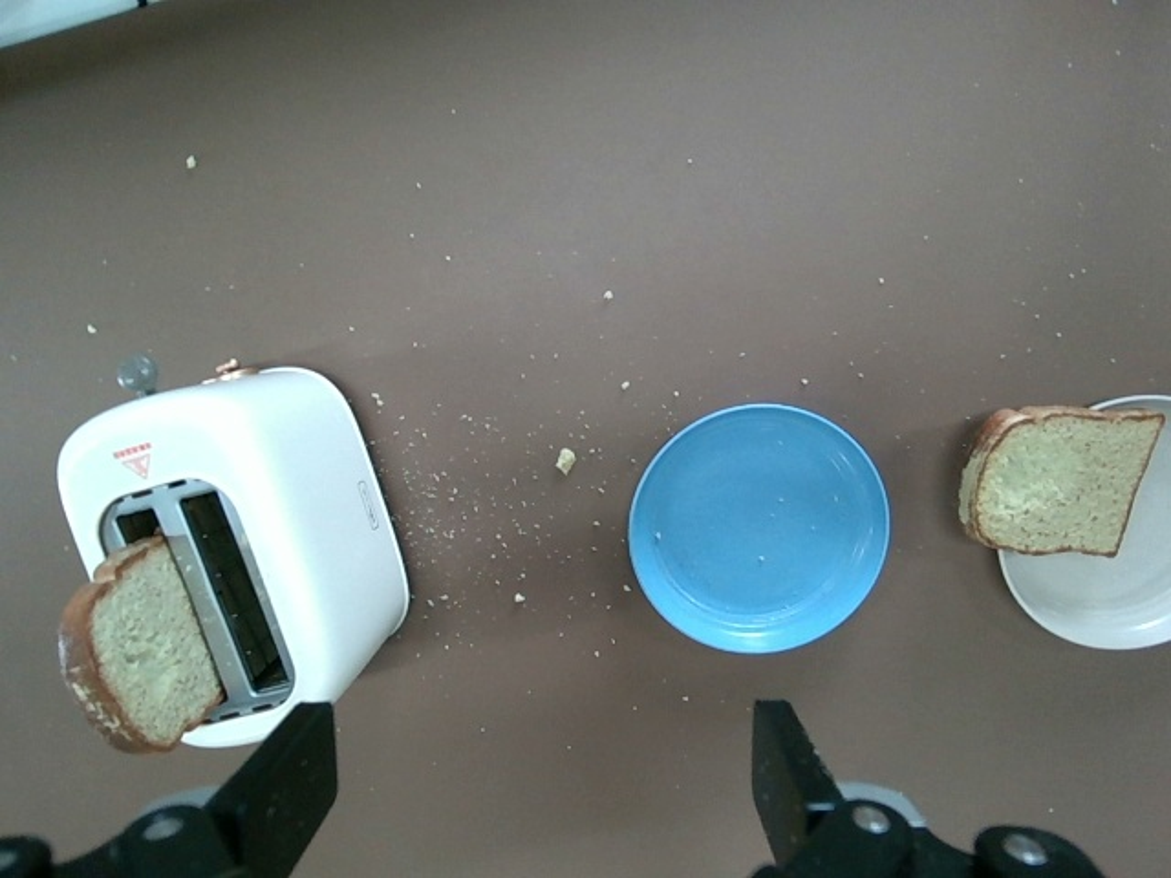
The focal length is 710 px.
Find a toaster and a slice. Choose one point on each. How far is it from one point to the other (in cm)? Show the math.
Toaster: pixel (242, 465), depth: about 40.6 cm
Slice: pixel (136, 659), depth: about 37.5 cm
Difference in the image plane: about 11.1 cm
Depth difference = 40.6 - 37.5 = 3.1 cm
Total distance = sqrt(difference in the image plane^2 + depth difference^2) = sqrt(11.1^2 + 3.1^2) = 11.5 cm
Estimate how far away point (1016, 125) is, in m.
0.498
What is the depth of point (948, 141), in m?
0.502
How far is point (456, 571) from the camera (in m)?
0.578
